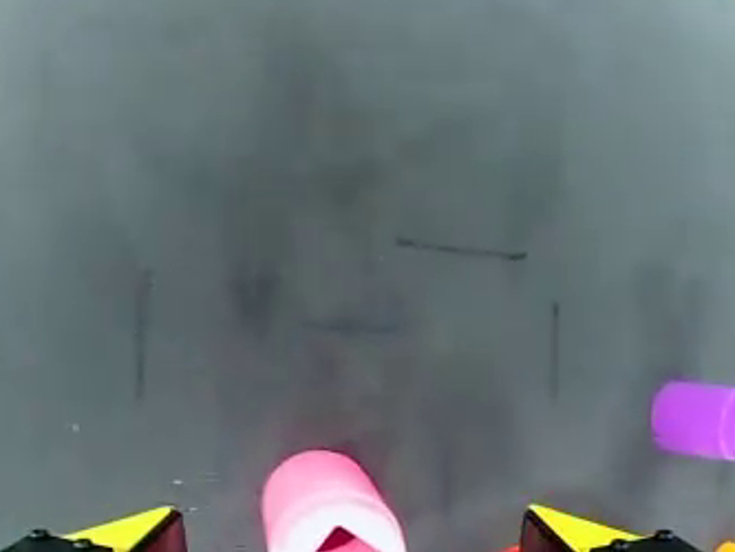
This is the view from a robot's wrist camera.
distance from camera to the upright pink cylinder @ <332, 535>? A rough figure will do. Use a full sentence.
The depth of the upright pink cylinder @ <332, 535> is 0.11 meters.
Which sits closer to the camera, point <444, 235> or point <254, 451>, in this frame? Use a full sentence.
Point <444, 235> and point <254, 451> differ in depth, and the closer of them is point <254, 451>.
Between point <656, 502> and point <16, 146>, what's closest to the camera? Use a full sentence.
Of the two, point <656, 502> and point <16, 146>, the one nearest the camera is point <16, 146>.
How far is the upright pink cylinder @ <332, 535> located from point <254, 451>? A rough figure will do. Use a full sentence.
Measured point to point, the upright pink cylinder @ <332, 535> and point <254, 451> are 0.05 meters apart.
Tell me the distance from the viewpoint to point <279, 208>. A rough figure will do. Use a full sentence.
The picture puts point <279, 208> at a depth of 0.16 meters.
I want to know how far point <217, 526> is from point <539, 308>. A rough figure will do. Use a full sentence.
Point <217, 526> and point <539, 308> sit about 0.15 meters from each other.
